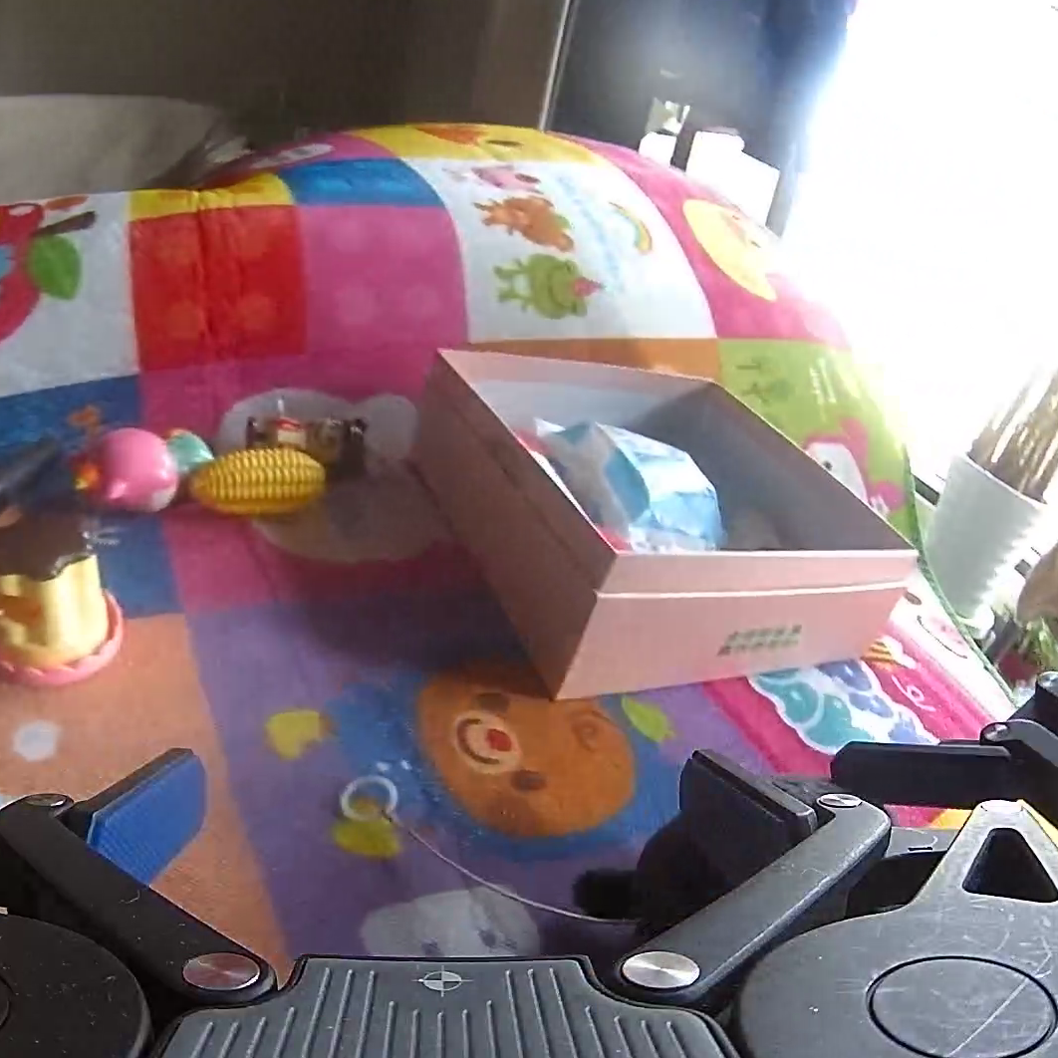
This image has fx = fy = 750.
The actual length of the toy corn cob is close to 6.4 cm.
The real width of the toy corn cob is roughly 3.1 cm.
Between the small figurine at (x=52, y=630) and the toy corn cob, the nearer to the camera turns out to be the small figurine.
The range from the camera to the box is 26.3 cm.
